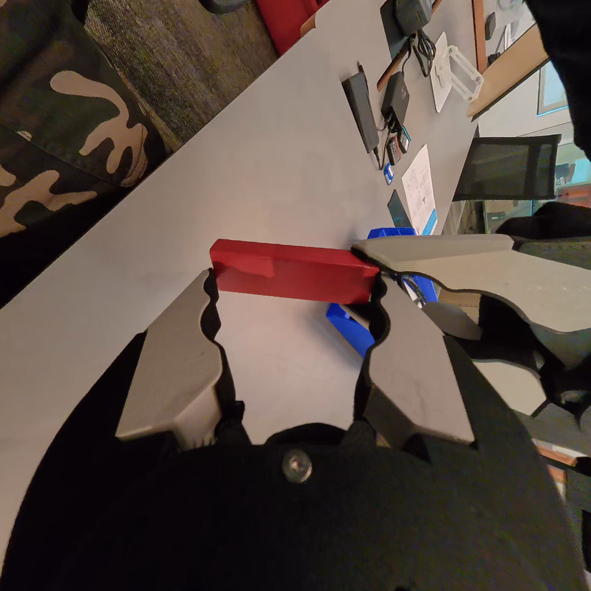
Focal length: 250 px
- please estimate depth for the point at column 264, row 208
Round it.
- 33 centimeters
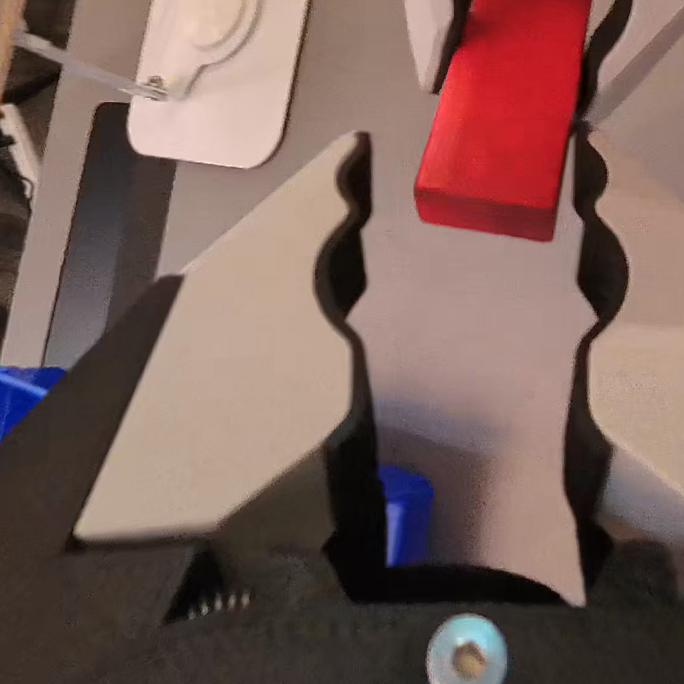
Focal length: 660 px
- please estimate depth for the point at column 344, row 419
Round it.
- 8 centimeters
